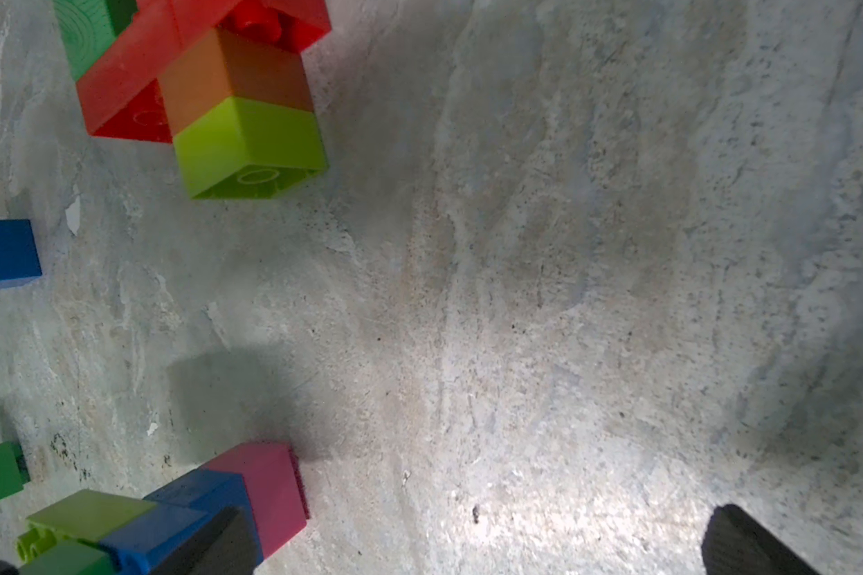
how far is the small green lego brick at pixel <250, 149> off the gripper centerline, left or right, in cm? Roughly is fine. Answer: Left by 7 centimetres.
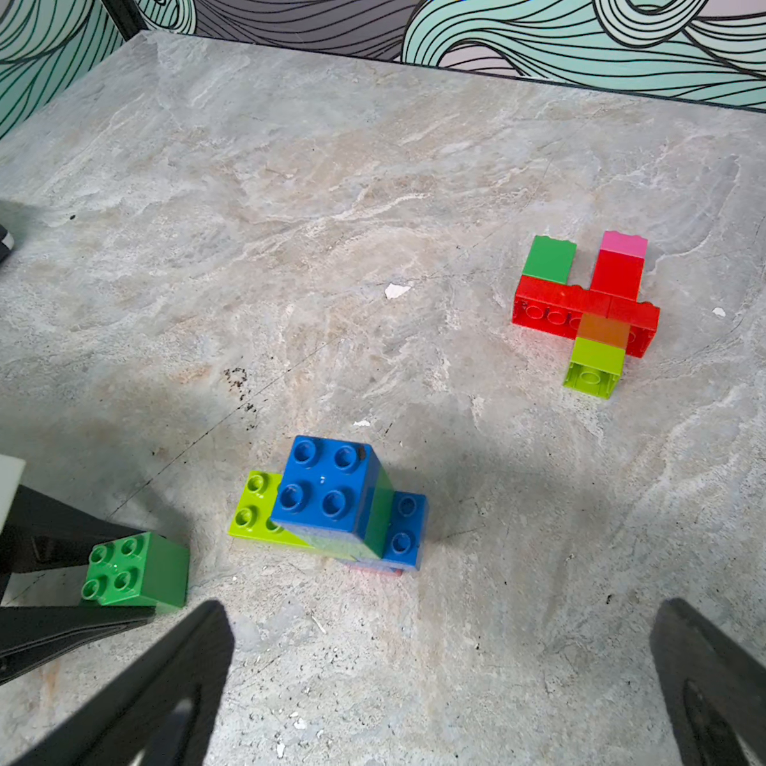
how far is the blue brick at pixel <332, 482> off the gripper centerline, left or right, in cm? Roughly is fine. Answer: Left by 4 centimetres.
